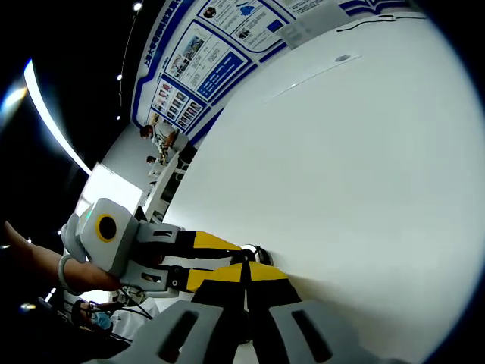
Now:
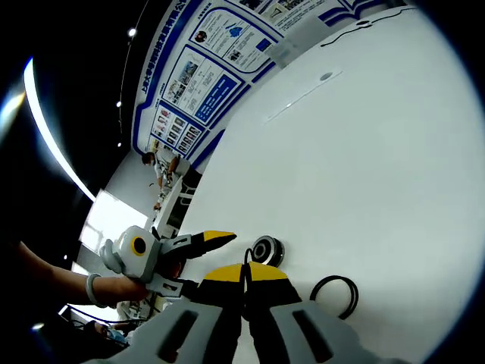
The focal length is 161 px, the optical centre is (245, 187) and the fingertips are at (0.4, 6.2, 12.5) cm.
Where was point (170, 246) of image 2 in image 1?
[149, 236]
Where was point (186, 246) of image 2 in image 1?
[169, 244]
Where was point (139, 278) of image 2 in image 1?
[108, 272]
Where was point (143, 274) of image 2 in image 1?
[112, 267]
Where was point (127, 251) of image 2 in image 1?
[90, 235]
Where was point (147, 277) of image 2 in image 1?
[117, 272]
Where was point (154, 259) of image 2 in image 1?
[127, 247]
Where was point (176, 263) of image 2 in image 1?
[157, 256]
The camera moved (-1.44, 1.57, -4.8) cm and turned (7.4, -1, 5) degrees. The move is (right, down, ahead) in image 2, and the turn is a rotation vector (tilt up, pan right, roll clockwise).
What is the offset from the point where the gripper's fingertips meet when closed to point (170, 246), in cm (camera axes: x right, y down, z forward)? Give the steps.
Match in image 1: (149, 236)
Lens distortion: too large to triangulate
Depth: about 22.0 cm
Right of the camera: about -11.8 cm
Down from the camera: about 9.3 cm
Offset = (right, down, depth) - fingertips = (-11.8, 9.3, 22.0) - (0.4, 6.2, 12.5) = (-12.2, 3.1, 9.5) cm
Between the fingers? no
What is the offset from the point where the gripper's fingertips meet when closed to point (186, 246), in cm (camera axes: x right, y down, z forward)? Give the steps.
Match in image 1: (169, 244)
Lens distortion: too large to triangulate
Depth: about 21.9 cm
Right of the camera: about -8.8 cm
Down from the camera: about 9.0 cm
Offset = (right, down, depth) - fingertips = (-8.8, 9.0, 21.9) - (0.4, 6.2, 12.5) = (-9.2, 2.8, 9.4) cm
Between the fingers? no
